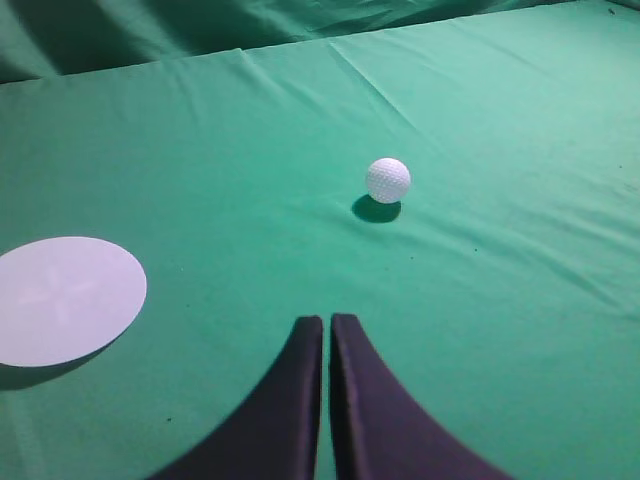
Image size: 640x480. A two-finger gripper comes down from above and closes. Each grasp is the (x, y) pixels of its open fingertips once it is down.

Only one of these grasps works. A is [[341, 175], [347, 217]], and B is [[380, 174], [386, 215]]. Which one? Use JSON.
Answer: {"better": "B", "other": "misses"}

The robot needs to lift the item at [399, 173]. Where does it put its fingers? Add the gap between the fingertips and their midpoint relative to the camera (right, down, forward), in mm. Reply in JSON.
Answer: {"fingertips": [[357, 181], [417, 207]], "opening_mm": 63, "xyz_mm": [59, -26, 440]}

